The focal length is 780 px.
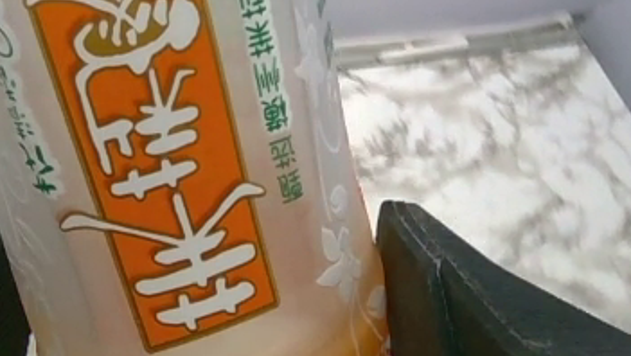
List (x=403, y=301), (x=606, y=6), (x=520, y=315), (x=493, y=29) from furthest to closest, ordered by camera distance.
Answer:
(x=606, y=6) > (x=493, y=29) > (x=403, y=301) > (x=520, y=315)

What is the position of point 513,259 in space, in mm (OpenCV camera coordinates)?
(184, 76, 758)

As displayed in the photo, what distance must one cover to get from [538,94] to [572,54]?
4.01 inches

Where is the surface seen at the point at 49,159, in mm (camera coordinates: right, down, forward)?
(-32, -2, 92)

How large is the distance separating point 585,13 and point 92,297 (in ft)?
3.317

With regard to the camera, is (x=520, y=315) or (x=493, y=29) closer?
(x=520, y=315)

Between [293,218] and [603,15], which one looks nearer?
[293,218]

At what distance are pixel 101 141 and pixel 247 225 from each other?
0.022 m

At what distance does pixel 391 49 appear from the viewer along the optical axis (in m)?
0.838

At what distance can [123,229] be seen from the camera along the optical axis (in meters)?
0.097

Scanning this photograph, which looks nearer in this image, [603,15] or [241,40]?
[241,40]

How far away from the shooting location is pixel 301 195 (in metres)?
0.105

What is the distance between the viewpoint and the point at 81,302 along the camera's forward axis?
0.334ft

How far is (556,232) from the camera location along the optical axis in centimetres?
79.6

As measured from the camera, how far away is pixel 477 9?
2.898 ft

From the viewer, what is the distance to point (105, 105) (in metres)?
0.090

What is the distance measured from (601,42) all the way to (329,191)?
0.990m

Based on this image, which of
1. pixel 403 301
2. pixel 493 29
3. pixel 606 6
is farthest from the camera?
pixel 606 6

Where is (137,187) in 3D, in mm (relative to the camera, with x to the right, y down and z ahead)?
(-22, 1, 95)

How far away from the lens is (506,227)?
774 millimetres

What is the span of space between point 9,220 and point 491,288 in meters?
0.062

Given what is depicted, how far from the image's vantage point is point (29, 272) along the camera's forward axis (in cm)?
10.3
